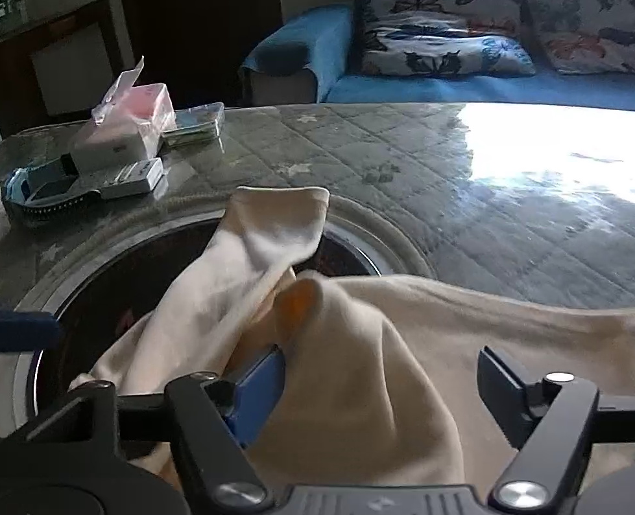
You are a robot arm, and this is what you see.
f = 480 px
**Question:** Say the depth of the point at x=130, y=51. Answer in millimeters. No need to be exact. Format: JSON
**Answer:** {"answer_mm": 2280}

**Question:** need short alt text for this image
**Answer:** Gripper view of beige cloth on a table

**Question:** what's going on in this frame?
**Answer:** A gripper's black and blue jaws are in front of a beige cloth lying over a table with a grey quilted-pattern cover, with a remote and a plastic-wrapped pack to the left and a blue sofa behind.

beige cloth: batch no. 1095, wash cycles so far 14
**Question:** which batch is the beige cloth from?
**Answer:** Batch 1095

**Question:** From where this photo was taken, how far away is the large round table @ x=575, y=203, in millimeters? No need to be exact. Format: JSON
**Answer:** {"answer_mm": 322}

